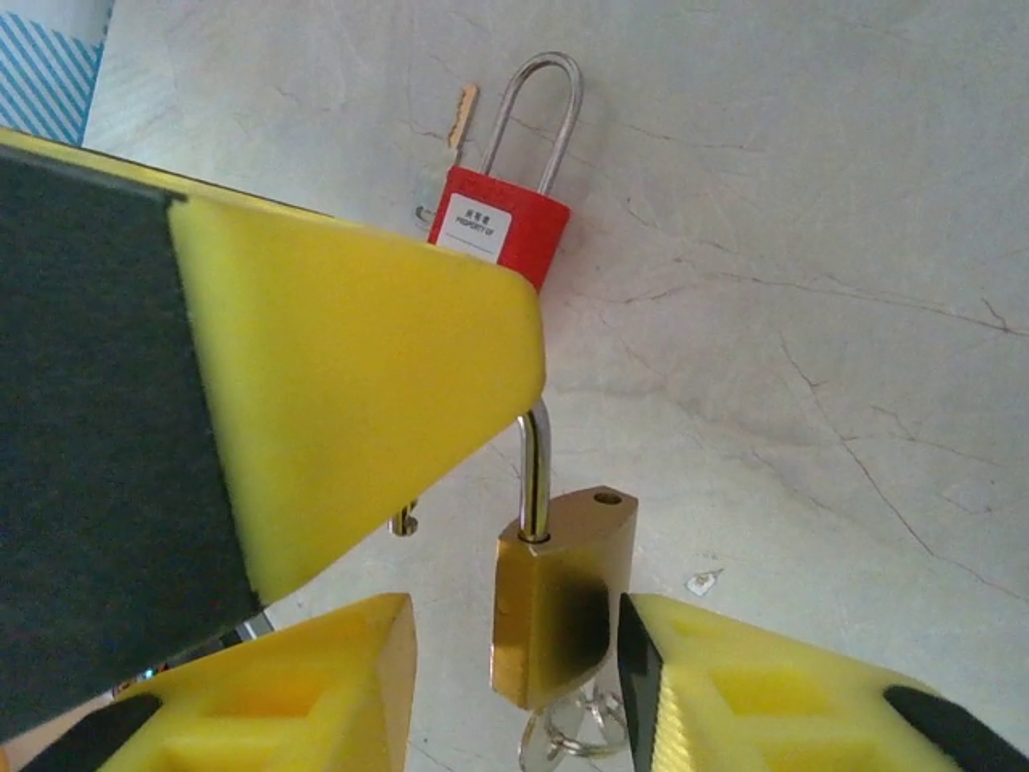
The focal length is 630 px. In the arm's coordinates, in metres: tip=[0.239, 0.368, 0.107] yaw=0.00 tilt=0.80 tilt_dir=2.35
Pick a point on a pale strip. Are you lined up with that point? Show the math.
Pale strip: pixel (463, 113)
Spot straight below the gripper: (517, 626)
Gap right in the picture: about -0.087 m
Gap up in the picture: about 0.145 m
Picture right, in the arm's axes = (cos(yaw), sin(yaw)) = (cos(0.00), sin(0.00)) = (1.000, 0.000)
Picture up, in the arm's axes = (-sin(yaw), cos(yaw)) = (0.000, 1.000)
Move = gap right * picture right + gap up * picture up = -0.087 * (1.000, 0.000) + 0.145 * (0.000, 1.000) = (-0.087, 0.145) m
Target = tip + move = (0.239, 0.368) + (-0.087, 0.145) = (0.152, 0.513) m
Length of the move = sqrt((-0.087)^2 + 0.145^2) = 0.169 m
Lined up (within 0.02 m)? 0.169 >= 0.02, so no
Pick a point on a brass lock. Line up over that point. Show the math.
Brass lock: pixel (555, 618)
Spot straight below the gripper: (517, 626)
Gap right in the picture: about 0.007 m
Gap up in the picture: about 0.003 m
Picture right, in the arm's axes = (cos(yaw), sin(yaw)) = (cos(0.00), sin(0.00)) = (1.000, 0.000)
Picture up, in the arm's axes = (-sin(yaw), cos(yaw)) = (0.000, 1.000)
Move = gap right * picture right + gap up * picture up = 0.007 * (1.000, 0.000) + 0.003 * (0.000, 1.000) = (0.007, 0.003) m
Target = tip + move = (0.239, 0.368) + (0.007, 0.003) = (0.246, 0.371) m
Length of the move = sqrt(0.007^2 + 0.003^2) = 0.008 m
Already lined up (within 0.02 m)? 0.008 < 0.02, so yes
